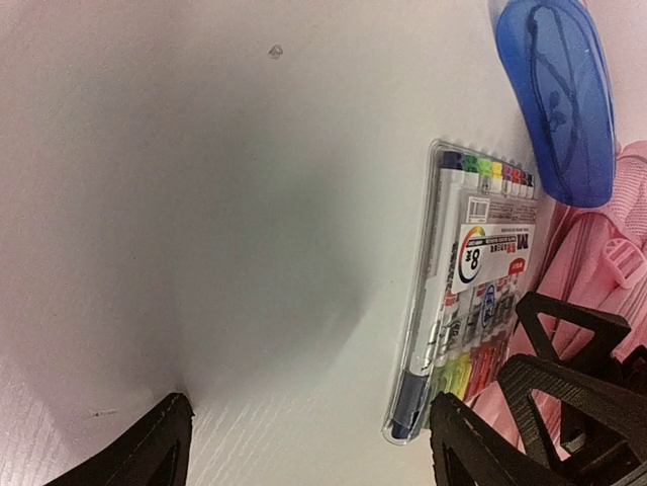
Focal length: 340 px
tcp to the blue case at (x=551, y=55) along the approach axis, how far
Roughly 101 millimetres.

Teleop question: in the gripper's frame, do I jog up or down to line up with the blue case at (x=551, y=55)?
Up.

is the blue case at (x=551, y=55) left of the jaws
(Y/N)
N.

